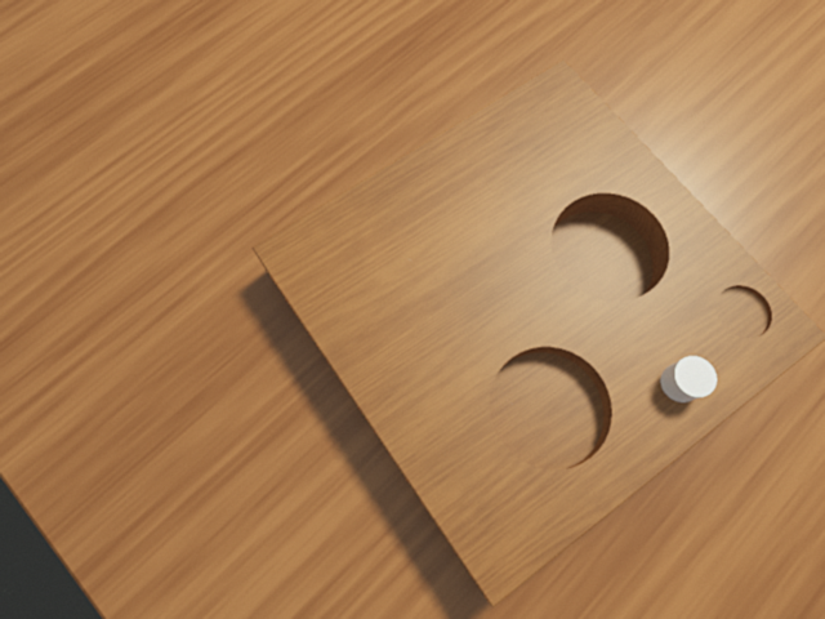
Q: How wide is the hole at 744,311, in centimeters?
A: approximately 2.4 cm
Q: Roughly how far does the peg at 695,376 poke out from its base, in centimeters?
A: approximately 1.4 cm
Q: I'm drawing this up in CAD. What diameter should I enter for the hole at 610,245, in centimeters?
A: approximately 5.3 cm
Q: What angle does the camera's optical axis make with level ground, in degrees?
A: approximately 72°
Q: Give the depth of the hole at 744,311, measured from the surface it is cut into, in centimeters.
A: approximately 0.3 cm
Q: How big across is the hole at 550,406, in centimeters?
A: approximately 5.1 cm
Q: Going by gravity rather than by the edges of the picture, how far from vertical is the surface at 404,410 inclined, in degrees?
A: approximately 90°
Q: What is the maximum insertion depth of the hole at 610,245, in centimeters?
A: approximately 1.9 cm
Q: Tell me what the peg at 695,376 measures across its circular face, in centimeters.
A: approximately 1.6 cm
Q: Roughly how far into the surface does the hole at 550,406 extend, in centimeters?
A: approximately 1.1 cm
